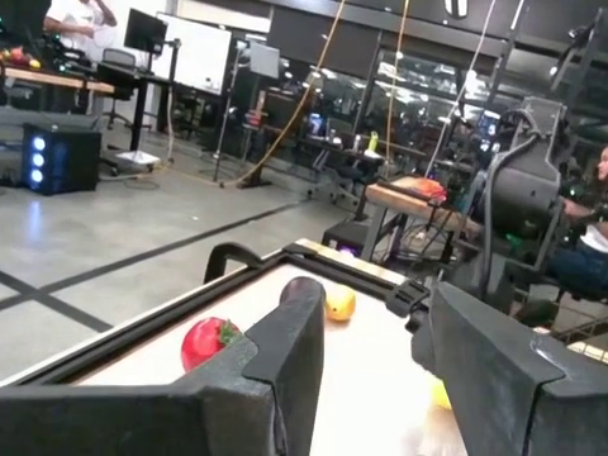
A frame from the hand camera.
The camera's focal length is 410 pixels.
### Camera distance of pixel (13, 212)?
267 cm

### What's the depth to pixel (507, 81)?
392 cm

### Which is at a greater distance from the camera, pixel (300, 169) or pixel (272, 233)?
pixel (300, 169)

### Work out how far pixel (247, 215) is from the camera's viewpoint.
366 cm

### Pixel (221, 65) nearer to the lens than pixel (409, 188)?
no

